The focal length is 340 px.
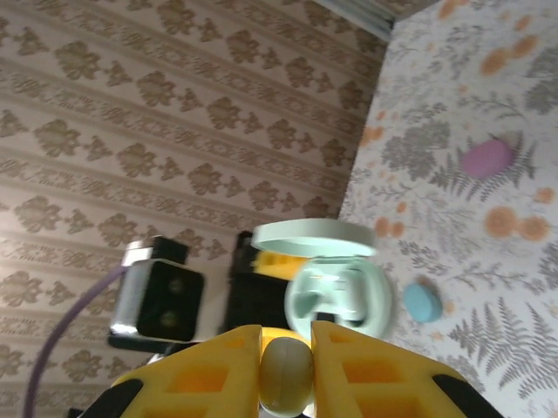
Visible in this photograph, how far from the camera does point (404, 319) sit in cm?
52.2

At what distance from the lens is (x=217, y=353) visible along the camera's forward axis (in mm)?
73

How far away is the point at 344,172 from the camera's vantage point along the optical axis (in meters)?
0.830

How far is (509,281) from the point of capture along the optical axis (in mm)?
396

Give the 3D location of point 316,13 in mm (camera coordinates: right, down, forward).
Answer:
(78, -431, 745)

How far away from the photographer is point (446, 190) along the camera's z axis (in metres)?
0.508

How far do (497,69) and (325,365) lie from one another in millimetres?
557

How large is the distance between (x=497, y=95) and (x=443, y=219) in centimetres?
18.7

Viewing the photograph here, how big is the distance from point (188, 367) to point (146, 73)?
2.237 feet

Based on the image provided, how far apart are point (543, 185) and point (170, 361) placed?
18.06 inches

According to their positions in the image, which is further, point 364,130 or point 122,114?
point 364,130

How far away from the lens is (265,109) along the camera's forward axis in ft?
2.414

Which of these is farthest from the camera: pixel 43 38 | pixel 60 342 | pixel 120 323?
pixel 60 342

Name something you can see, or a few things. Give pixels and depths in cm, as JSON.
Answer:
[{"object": "blue disc", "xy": [422, 303], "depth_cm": 47.0}, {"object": "case", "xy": [340, 296], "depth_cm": 14.6}, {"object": "small purple blob", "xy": [486, 158], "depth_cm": 43.4}]

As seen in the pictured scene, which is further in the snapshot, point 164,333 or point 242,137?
point 242,137

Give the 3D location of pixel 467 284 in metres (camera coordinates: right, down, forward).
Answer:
(0.244, 0.099, 0.443)

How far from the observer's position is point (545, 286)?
36.2cm

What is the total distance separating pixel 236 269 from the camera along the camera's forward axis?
8.93 inches
